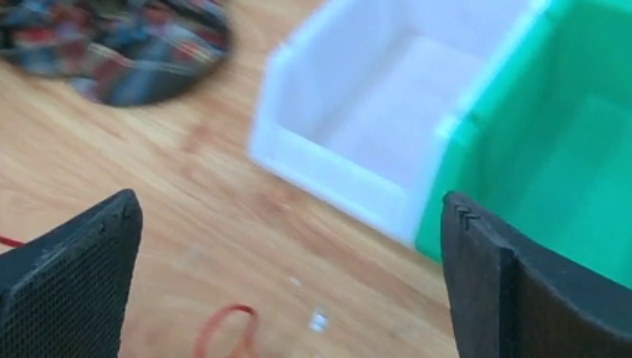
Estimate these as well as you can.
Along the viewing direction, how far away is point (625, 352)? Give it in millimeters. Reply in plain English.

Somewhere near 64 millimeters.

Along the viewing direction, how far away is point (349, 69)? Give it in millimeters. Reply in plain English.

Somewhere near 435 millimeters.

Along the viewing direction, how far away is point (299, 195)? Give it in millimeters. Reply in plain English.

Somewhere near 410 millimeters.

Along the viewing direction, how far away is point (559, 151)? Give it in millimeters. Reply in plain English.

Somewhere near 394 millimeters.

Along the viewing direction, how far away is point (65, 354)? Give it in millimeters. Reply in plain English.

Somewhere near 107 millimeters.

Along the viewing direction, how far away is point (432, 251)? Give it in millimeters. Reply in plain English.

Somewhere near 337 millimeters.

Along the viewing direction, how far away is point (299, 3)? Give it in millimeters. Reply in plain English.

Roughly 521 millimeters from the viewpoint.

